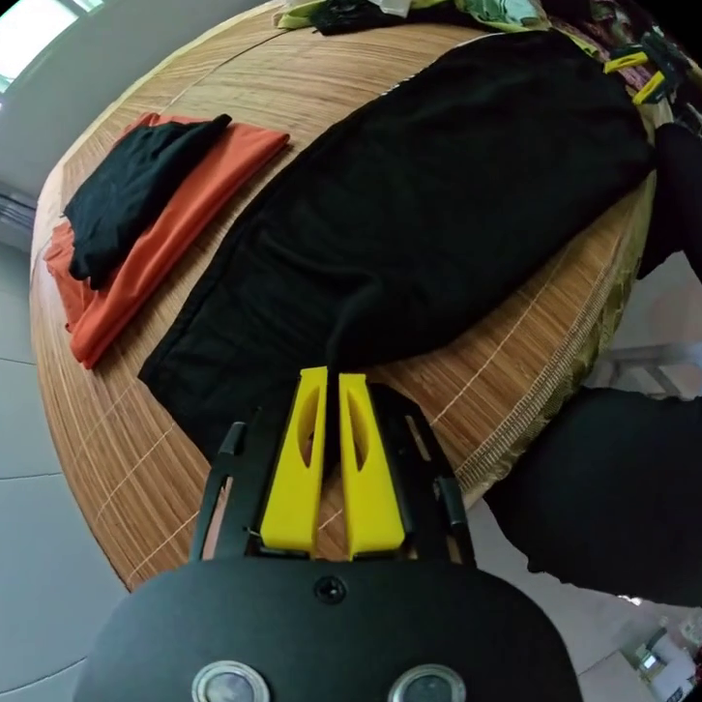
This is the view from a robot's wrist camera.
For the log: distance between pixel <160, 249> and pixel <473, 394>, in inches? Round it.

12in

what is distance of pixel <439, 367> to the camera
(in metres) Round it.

0.17m

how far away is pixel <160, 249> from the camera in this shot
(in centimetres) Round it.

22cm

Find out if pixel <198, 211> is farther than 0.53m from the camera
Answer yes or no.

No

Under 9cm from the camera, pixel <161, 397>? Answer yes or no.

No

